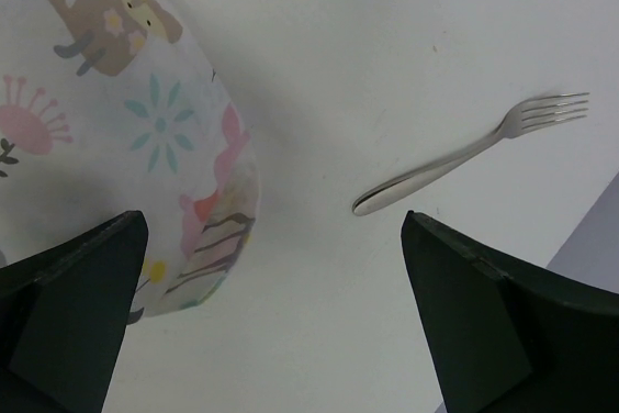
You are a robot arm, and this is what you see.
If this image were projected onto a see-through screen, is the cloth at <78, 109> on the left or right for viewers behind the screen?
[A] left
[B] right
[B]

Suppose the lens faces south horizontally: is the cloth at <78, 109> more to the west or east of the image centre?
[A] west
[B] east
[B]

